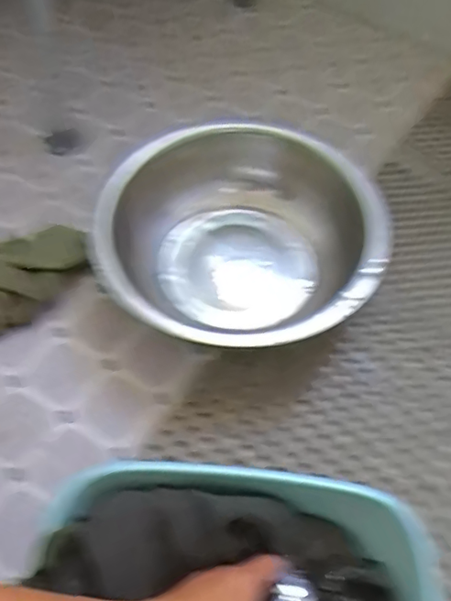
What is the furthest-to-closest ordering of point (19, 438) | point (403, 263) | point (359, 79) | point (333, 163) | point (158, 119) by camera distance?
point (359, 79), point (158, 119), point (403, 263), point (333, 163), point (19, 438)

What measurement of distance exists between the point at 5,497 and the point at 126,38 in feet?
2.684

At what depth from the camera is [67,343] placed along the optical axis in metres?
0.671

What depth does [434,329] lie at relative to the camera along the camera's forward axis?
69.3 centimetres

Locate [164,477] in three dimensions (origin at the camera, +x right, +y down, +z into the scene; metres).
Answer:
(-0.051, 0.150, 0.468)

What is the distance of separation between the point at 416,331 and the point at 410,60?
566mm

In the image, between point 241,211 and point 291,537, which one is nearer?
point 291,537

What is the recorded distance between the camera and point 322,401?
0.633 metres

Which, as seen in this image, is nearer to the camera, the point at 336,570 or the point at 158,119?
the point at 336,570

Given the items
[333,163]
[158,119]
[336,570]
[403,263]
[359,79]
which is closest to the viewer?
[336,570]

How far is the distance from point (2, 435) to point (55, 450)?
6.0 cm

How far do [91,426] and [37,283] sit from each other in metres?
0.193

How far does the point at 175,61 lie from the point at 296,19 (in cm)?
26.8

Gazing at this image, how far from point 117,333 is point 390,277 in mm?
356

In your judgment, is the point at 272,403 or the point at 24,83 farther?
the point at 24,83

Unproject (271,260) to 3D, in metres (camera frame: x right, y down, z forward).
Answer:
(0.062, -0.052, 0.738)

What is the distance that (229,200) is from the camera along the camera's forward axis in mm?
745

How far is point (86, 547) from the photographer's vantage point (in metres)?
0.423

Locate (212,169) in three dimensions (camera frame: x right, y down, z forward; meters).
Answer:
(-0.017, -0.170, 0.733)

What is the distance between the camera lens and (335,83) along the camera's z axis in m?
0.976

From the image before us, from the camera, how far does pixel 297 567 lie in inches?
18.79

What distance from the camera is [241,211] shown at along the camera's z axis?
29.60 inches

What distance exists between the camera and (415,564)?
0.448 meters
